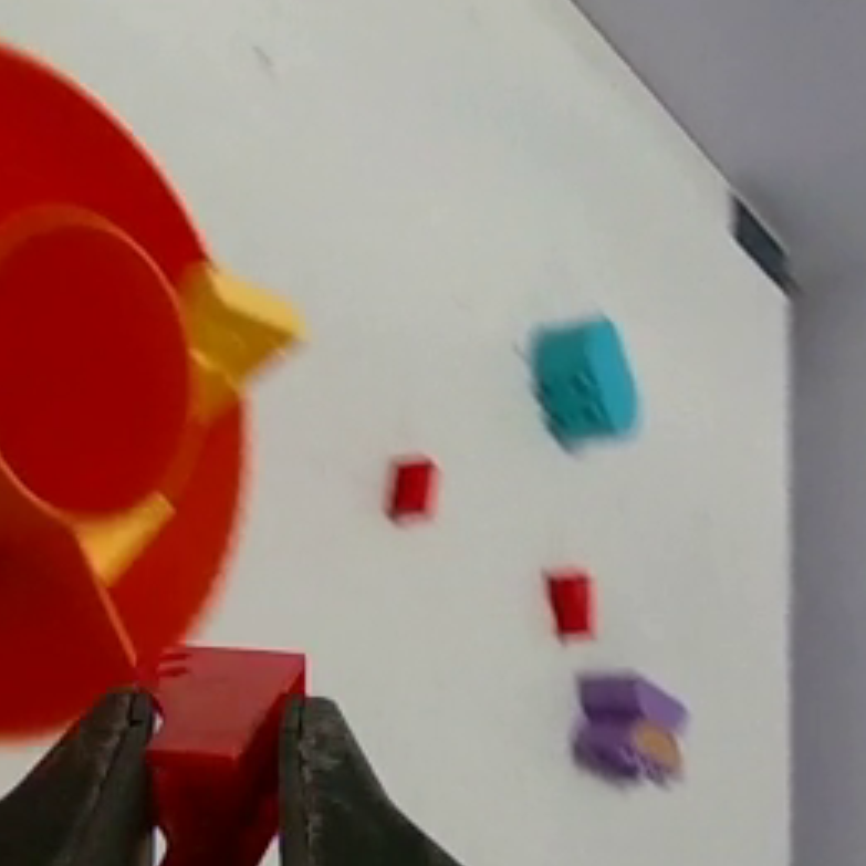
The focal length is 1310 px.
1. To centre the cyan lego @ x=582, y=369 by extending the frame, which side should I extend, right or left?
right
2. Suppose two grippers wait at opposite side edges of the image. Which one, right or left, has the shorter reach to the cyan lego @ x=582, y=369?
right
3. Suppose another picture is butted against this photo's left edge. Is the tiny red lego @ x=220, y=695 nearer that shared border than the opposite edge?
yes
